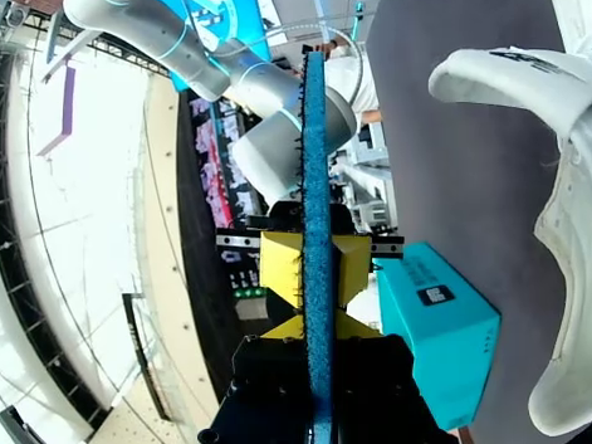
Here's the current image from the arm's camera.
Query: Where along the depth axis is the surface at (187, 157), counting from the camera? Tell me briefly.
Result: The camera sees the surface at (187, 157) at a depth of 598.6cm.
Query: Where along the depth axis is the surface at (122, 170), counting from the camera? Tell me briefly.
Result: The camera sees the surface at (122, 170) at a depth of 457.5cm.
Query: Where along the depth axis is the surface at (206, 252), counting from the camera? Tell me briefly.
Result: The camera sees the surface at (206, 252) at a depth of 634.8cm.
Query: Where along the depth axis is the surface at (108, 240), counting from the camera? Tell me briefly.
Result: The camera sees the surface at (108, 240) at a depth of 419.9cm.
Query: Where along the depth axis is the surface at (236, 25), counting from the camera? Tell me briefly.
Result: The camera sees the surface at (236, 25) at a depth of 119.3cm.
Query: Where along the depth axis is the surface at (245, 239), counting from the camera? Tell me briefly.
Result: The camera sees the surface at (245, 239) at a depth of 18.8cm.
